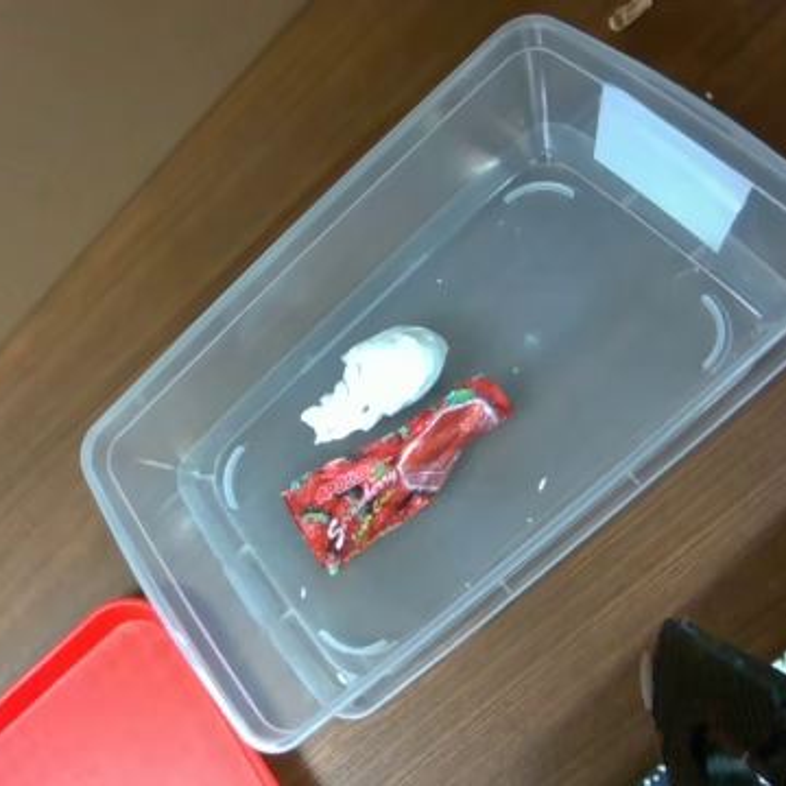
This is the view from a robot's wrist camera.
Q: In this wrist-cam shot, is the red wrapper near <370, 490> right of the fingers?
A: Yes.
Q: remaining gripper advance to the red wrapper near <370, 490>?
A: 26.4 centimeters forward.
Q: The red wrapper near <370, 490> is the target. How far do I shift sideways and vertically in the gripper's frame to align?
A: 3.3 centimeters right / 14.3 centimeters down.
